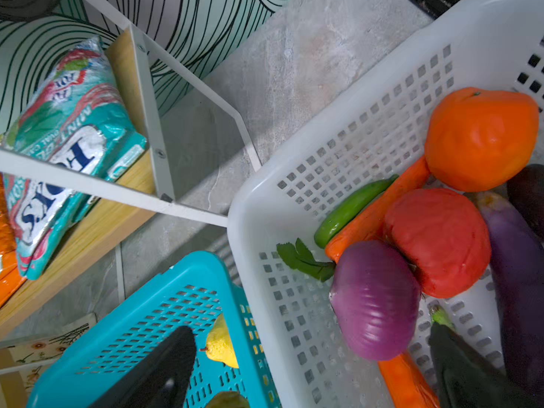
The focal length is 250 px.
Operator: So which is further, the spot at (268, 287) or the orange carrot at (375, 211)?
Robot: The orange carrot at (375, 211) is farther.
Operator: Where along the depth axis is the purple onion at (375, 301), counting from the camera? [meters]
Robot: The depth is 0.144 m.
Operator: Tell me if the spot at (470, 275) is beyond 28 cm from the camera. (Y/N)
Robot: N
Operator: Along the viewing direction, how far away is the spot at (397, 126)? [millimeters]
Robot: Its depth is about 197 mm.
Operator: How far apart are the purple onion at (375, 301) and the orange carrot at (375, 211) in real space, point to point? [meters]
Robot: 0.090 m or so.
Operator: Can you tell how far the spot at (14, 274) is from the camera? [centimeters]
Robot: The depth is 22.2 cm.
